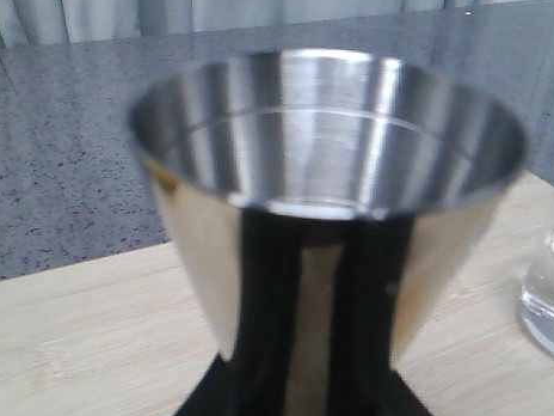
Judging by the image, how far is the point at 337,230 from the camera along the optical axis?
5.2 cm

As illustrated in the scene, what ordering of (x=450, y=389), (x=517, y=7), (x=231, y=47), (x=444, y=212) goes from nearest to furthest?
(x=444, y=212)
(x=450, y=389)
(x=231, y=47)
(x=517, y=7)

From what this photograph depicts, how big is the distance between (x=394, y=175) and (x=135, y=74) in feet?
1.261

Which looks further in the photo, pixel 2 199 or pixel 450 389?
pixel 2 199

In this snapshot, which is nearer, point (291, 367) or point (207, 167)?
point (291, 367)

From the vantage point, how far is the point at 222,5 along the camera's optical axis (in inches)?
21.64

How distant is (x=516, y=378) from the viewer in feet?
0.615

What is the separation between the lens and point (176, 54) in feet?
1.612

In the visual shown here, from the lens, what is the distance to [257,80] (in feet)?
0.310

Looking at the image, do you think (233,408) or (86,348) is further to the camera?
(86,348)

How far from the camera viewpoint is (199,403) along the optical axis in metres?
0.078

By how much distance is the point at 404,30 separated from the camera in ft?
1.948

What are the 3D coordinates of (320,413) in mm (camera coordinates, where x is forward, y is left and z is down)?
(74, -6, 26)

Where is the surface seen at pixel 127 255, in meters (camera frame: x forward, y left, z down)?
(0.233, 0.058, 0.018)

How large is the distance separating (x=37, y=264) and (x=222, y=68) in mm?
193

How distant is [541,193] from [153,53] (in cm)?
33.1

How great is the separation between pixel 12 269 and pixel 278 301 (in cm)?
22.0

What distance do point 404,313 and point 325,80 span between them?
46mm

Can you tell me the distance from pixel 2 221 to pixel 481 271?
214 mm

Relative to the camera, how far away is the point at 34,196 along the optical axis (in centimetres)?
29.9

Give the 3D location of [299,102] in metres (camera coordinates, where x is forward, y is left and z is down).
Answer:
(0.097, -0.004, -0.017)

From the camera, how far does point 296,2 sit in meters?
0.605

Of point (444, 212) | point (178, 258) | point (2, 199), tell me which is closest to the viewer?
point (444, 212)
